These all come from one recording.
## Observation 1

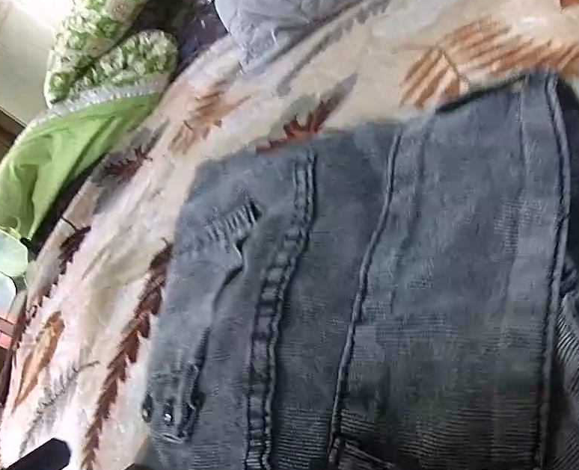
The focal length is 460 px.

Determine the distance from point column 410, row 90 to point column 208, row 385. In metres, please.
roughly 0.242 m
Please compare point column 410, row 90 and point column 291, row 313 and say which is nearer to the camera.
The nearer one is point column 291, row 313.
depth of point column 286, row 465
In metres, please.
That's 0.135 m.
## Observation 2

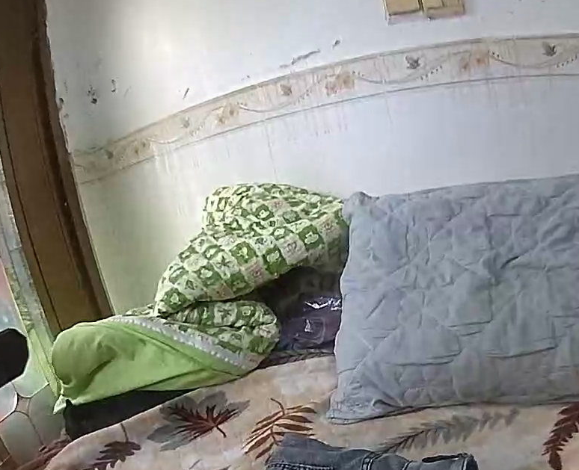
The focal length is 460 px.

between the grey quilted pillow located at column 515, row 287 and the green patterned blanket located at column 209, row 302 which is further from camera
I'd go with the green patterned blanket.
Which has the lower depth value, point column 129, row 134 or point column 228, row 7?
Point column 228, row 7 is in front.
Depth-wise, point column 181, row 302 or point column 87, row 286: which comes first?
Point column 181, row 302 sits closer.
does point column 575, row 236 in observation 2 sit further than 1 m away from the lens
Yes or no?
no
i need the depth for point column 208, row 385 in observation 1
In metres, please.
Depth: 0.173 m.
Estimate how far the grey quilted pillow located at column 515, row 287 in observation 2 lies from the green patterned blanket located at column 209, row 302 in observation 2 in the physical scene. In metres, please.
I get 0.519 m.
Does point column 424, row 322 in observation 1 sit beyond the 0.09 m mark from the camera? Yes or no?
yes
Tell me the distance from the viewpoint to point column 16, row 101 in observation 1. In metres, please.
Maybe 1.212 m.
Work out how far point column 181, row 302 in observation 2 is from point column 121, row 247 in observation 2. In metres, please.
That's roughly 0.699 m.
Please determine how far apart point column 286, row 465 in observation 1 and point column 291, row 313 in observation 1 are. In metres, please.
0.053 m
